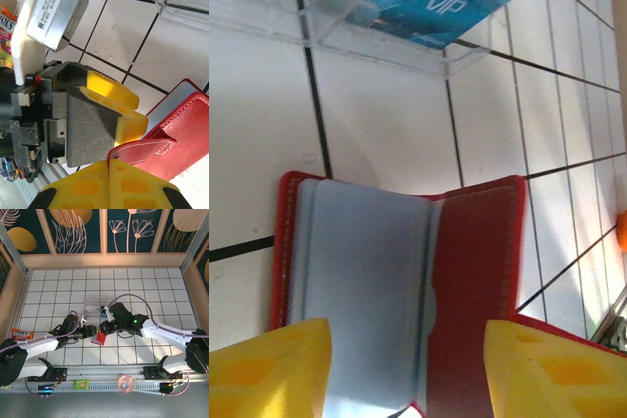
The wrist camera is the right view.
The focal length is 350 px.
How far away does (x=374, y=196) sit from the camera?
14.1cm

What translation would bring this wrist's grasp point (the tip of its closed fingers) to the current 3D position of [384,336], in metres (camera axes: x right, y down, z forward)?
(-0.011, 0.018, 0.047)

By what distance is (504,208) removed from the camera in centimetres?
10.6

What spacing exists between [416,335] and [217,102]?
0.118 metres

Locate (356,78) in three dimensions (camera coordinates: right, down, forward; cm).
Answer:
(-2.9, -6.2, 16.4)

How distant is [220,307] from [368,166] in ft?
0.287

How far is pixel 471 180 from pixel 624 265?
424mm

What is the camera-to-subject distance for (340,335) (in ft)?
0.436

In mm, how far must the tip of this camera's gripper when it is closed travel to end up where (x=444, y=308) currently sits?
41

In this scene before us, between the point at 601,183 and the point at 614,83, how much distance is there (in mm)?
196

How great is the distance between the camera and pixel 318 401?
0.267 ft

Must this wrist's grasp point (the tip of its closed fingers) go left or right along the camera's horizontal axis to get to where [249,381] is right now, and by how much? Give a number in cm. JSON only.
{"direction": "left", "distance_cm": 3.2}

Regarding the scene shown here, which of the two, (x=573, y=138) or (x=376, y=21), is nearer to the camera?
(x=376, y=21)

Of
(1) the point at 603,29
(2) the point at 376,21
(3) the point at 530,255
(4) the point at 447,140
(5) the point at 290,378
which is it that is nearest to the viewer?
(5) the point at 290,378

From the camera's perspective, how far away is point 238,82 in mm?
122

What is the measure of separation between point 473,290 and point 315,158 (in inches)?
3.29

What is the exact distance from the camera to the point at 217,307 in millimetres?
113

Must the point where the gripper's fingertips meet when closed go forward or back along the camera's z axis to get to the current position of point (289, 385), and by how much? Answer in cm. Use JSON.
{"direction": "back", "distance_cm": 3.1}

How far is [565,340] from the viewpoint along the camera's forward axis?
0.258 feet

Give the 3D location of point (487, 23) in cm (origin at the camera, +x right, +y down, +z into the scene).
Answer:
(5.2, -13.9, 26.0)

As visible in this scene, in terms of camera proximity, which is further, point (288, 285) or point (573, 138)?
point (573, 138)

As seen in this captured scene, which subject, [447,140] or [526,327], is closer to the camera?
[526,327]

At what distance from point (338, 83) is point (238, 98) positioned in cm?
4.8

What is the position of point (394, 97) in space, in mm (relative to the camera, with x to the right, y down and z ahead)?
(-13, -59, 182)

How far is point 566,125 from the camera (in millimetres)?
378

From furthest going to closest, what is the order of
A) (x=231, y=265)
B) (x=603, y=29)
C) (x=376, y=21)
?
(x=603, y=29), (x=376, y=21), (x=231, y=265)

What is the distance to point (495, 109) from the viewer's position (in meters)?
0.262
